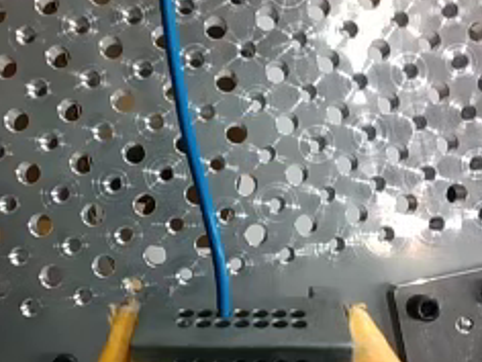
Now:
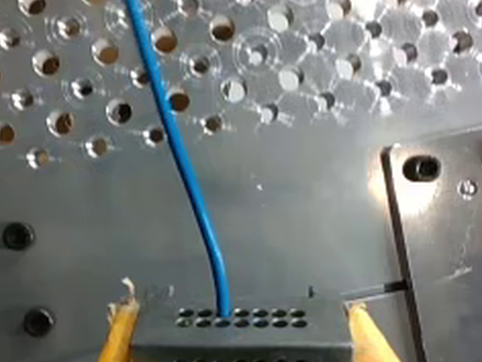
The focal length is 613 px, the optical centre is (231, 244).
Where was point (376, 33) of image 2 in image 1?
[381, 186]
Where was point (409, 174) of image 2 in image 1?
[412, 313]
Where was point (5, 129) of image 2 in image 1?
[51, 272]
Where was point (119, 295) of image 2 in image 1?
out of view
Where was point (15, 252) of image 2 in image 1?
out of view
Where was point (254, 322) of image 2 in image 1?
on the gripper
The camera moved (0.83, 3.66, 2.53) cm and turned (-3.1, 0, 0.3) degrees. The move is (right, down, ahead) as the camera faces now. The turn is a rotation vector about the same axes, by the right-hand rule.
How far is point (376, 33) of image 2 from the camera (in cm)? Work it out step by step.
Same point in image 1: (381, 186)
Lens distortion: small
With the camera's turn undone = (381, 186) rotated by (3.1, 0, -0.3) degrees = (382, 152)
Shift in y = 152 - 33 = 119 px
Pixels from centre = 152 - 244 = -92 px
Depth = (focal length · move down - pixels from centre · move ahead) / shift = (613 · 3.66 - (-92) · 2.53) / 119 = (2243.58 - (-232.76)) / 119 = 2476.34 / 119 = 20.8 cm
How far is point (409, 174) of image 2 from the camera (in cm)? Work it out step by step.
Same point in image 1: (412, 313)
Lens distortion: small
With the camera's turn undone = (412, 313) rotated by (3.1, 0, -0.3) degrees = (411, 279)
Shift in y = 279 - 174 = 105 px
Pixels from centre = 279 - 244 = 35 px
Depth = (focal length · move down - pixels from centre · move ahead) / shift = (613 · 3.66 - 35 · 2.53) / 105 = (2243.58 - 88.55) / 105 = 2155.03 / 105 = 20.5 cm
